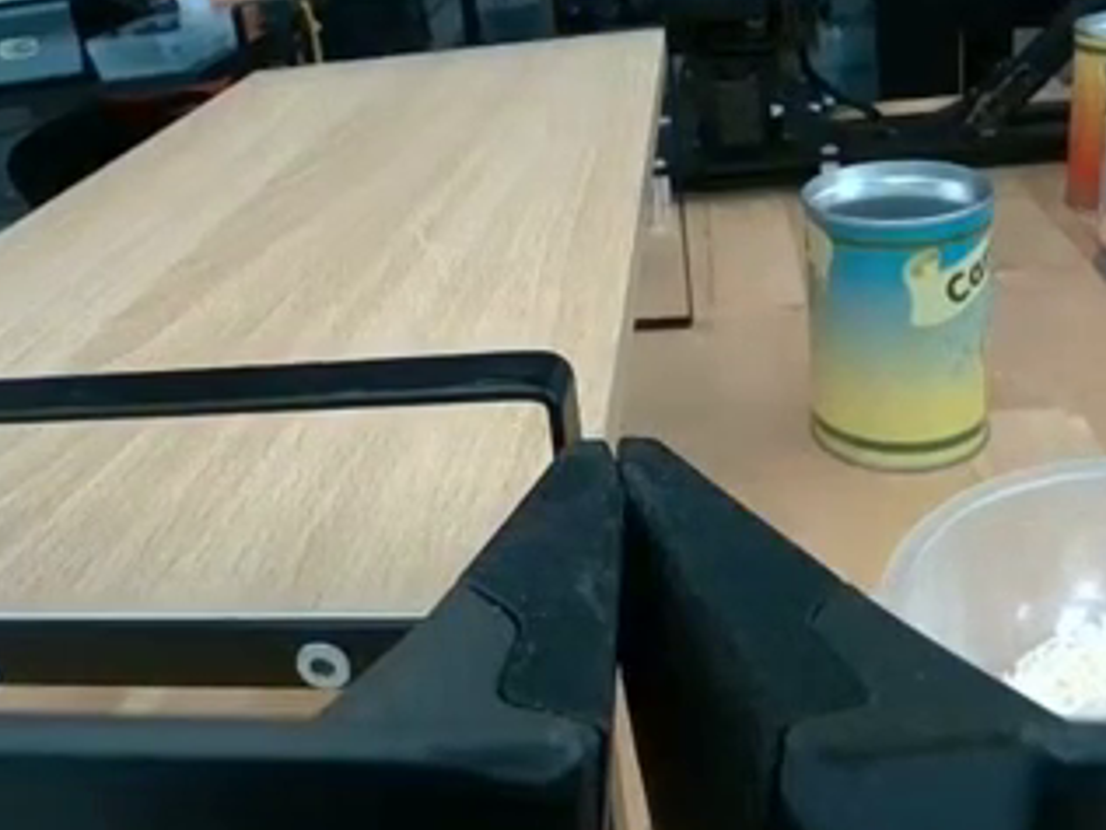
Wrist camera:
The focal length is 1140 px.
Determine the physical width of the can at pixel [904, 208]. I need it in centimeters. I'd put it at 6.1 centimeters.
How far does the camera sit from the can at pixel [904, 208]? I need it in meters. The depth is 0.401 meters.
